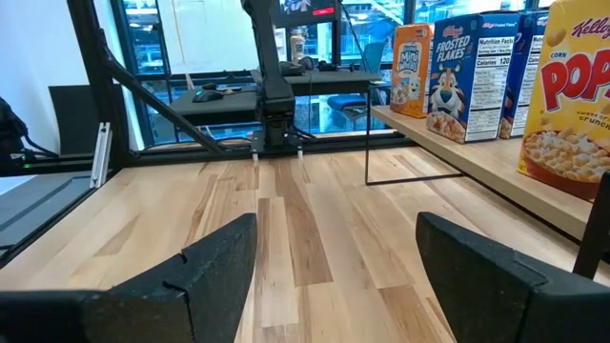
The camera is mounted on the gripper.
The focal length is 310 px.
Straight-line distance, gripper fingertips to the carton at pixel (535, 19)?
30.9cm

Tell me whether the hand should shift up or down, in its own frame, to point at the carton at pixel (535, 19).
Up

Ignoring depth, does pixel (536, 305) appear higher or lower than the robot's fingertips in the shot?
Lower

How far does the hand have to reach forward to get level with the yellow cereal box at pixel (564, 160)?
9.8cm

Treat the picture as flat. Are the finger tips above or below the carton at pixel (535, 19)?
Below

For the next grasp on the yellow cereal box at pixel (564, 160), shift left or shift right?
Right

